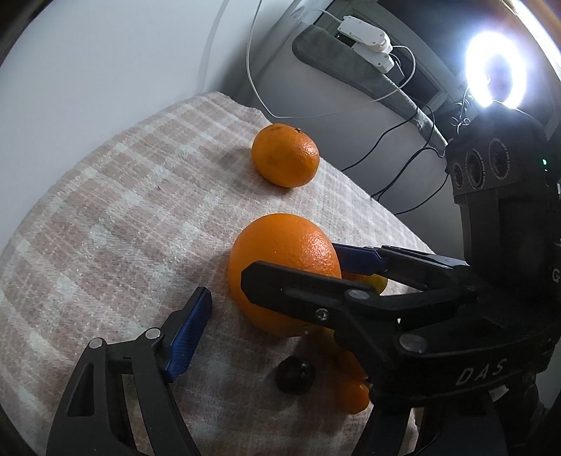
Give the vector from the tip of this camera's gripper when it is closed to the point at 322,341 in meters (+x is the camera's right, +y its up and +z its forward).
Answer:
(0.033, -0.043, 0.007)

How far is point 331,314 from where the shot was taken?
0.212 ft

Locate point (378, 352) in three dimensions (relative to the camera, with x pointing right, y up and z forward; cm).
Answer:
(2.5, -2.9, 4.3)

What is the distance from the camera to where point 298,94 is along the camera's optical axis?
1.242 ft

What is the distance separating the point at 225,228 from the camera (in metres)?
0.155

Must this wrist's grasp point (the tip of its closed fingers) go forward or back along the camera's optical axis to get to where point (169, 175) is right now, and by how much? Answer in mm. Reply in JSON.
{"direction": "forward", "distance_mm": 24}

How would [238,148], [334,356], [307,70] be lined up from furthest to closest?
[307,70], [238,148], [334,356]

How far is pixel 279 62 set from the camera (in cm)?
33.8

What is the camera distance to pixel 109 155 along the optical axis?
0.424 feet

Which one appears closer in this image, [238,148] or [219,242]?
[219,242]

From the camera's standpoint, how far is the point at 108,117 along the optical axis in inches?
4.73

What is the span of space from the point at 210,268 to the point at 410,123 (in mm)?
469

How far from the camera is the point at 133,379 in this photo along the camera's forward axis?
0.227 feet

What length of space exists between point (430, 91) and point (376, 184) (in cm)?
96.8

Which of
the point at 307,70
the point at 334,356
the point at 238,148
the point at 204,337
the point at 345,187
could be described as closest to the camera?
the point at 204,337

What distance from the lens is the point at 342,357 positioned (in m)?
0.125

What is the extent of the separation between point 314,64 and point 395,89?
0.172m

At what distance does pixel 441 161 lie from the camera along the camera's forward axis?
38.5cm

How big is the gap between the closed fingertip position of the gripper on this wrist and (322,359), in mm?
64

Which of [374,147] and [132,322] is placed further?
[374,147]

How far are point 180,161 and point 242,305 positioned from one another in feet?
0.442

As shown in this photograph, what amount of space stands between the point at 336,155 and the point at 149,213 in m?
0.426

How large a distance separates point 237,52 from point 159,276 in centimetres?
35.3

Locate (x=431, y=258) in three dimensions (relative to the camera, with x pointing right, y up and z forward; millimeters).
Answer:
(100, -16, 112)

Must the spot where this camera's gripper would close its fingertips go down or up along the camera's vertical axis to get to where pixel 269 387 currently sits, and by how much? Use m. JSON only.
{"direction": "down", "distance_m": 0.056}

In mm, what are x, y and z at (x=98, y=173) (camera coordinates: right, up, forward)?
(-134, 45, 117)
